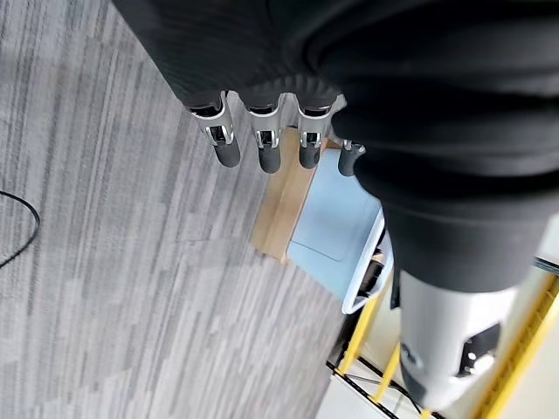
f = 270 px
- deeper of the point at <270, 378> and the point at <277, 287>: point at <270, 378>
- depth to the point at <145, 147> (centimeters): 58.1
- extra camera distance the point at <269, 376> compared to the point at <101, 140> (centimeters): 103.9
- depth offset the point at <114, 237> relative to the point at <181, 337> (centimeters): -28.8
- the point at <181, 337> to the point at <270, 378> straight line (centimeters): 88.6
